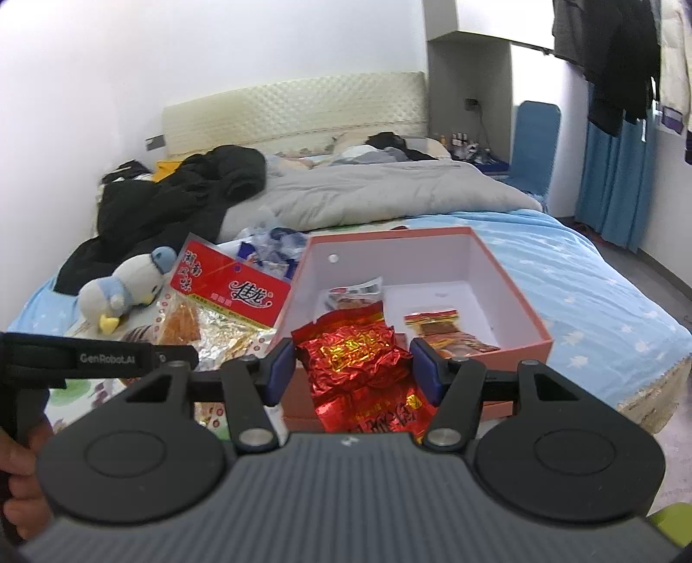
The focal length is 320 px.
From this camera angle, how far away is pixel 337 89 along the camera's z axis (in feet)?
5.960

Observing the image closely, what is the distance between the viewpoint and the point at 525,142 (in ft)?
5.124

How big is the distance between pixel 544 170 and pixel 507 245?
1.101m

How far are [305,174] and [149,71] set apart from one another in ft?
5.619

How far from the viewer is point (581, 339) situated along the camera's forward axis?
413 mm

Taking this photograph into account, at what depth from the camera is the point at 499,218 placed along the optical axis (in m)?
0.840

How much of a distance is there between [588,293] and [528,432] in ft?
2.108

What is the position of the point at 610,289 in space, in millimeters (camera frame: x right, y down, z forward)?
(551, 45, 522)

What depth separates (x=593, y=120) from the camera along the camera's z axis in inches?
38.14

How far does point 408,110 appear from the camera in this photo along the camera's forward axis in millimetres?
1915

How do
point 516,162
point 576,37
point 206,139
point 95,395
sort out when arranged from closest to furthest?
point 95,395 → point 576,37 → point 516,162 → point 206,139

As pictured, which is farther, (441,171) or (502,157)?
(502,157)

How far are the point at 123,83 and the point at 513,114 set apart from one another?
105.06 inches

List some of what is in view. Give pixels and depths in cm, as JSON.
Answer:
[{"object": "crinkled red foil packet", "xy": [354, 351], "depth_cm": 13.0}, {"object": "grey duvet", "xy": [381, 189], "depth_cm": 95.4}]

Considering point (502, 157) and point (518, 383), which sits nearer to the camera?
point (518, 383)

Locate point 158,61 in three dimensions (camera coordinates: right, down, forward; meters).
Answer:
(-1.360, -1.448, 1.590)

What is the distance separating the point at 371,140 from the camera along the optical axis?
5.493ft

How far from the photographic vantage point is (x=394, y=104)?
189.1cm
